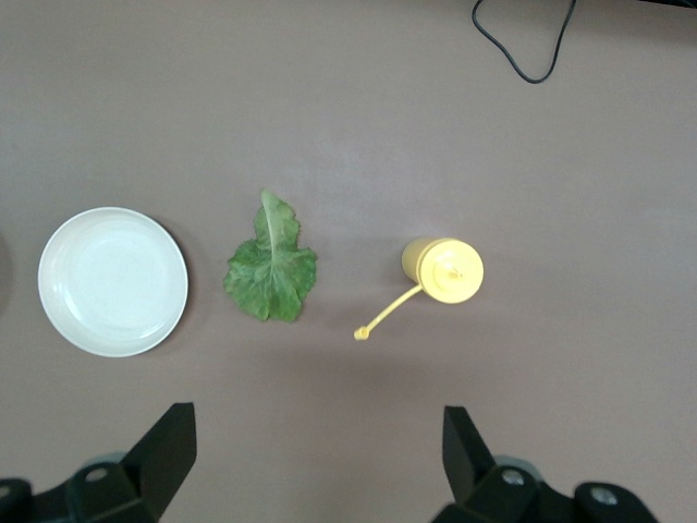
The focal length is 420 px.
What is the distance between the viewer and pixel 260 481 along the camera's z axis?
0.60 m

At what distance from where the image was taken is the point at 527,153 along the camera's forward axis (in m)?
0.56

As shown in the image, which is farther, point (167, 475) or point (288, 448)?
point (288, 448)

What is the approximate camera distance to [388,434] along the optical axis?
1.935 ft

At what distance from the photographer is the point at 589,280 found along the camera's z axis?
0.57 metres

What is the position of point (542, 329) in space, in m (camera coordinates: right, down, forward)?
(0.264, 0.091, 0.578)

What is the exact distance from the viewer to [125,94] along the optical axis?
557 millimetres

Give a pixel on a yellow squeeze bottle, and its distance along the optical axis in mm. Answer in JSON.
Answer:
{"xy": [443, 271], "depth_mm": 403}

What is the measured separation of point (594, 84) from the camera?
0.55 metres

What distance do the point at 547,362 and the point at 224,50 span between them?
60.7cm

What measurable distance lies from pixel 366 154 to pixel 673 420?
567 millimetres

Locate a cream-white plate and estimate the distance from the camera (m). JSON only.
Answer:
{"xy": [112, 281], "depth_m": 0.569}

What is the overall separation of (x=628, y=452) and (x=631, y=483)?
4.5 cm

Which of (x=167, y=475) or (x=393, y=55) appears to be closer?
(x=167, y=475)

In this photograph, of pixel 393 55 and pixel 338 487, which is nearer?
pixel 393 55

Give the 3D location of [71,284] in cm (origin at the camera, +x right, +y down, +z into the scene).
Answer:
(-37.9, 2.9, 56.6)

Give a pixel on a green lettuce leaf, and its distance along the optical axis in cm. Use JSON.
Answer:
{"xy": [270, 271], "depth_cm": 55.5}

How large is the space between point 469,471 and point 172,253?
525mm

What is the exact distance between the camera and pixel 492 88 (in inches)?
21.86

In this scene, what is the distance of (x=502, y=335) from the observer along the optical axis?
1.900ft
